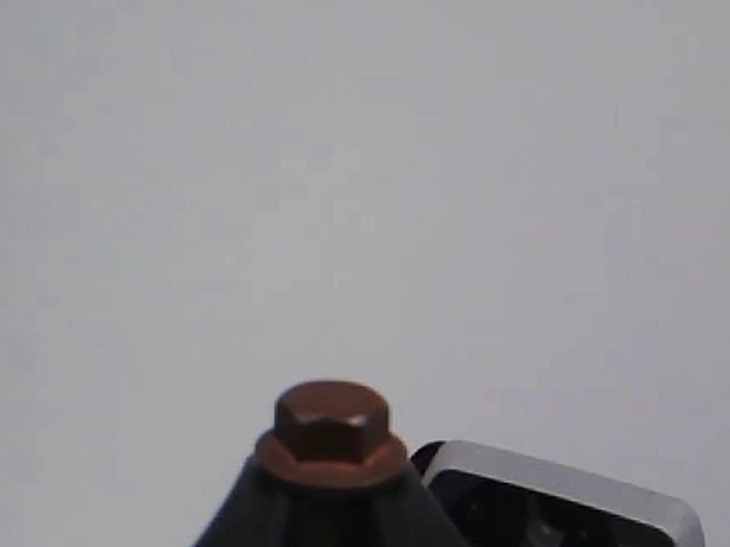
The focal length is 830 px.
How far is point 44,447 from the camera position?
69.8cm

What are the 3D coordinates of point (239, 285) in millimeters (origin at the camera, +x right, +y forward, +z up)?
(-97, 643, -9)

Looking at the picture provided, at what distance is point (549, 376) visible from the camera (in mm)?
614

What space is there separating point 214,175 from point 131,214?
77 millimetres

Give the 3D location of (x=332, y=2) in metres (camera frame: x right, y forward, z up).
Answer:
(-0.023, 0.594, 0.191)

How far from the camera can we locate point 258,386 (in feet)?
2.149

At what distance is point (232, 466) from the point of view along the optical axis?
67.0 centimetres

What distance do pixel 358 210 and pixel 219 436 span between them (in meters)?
0.217

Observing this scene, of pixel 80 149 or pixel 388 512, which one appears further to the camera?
pixel 80 149

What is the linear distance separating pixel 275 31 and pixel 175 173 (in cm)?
13.1

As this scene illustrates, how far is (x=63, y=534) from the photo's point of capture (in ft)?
2.327

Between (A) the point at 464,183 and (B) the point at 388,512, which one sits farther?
(A) the point at 464,183

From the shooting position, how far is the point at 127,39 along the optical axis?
62.6 cm

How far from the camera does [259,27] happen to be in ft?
1.990

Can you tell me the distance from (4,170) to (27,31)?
111mm

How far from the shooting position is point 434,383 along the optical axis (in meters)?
0.630

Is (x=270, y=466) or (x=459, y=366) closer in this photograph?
(x=270, y=466)

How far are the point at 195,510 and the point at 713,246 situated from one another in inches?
17.36

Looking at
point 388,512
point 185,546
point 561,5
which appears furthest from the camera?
point 185,546

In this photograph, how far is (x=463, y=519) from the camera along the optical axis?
0.245 metres

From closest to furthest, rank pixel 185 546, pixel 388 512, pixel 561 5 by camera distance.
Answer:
pixel 388 512 → pixel 561 5 → pixel 185 546

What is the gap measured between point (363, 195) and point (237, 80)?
0.126 m

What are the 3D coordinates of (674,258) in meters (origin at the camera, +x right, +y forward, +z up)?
(0.209, 0.585, 0.010)
